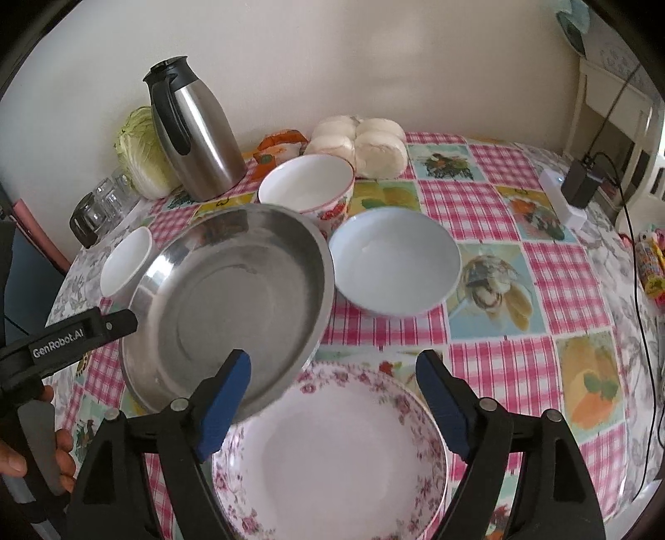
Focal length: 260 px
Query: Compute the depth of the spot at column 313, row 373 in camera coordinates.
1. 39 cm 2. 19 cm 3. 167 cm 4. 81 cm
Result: 2
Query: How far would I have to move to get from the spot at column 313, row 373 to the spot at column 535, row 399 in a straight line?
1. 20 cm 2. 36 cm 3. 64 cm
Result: 1
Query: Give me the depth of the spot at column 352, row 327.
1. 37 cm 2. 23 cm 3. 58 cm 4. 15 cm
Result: 2
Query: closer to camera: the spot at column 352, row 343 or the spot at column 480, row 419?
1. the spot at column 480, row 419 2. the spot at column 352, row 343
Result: 1
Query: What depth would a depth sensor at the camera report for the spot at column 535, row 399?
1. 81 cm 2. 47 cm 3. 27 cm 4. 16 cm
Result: 4
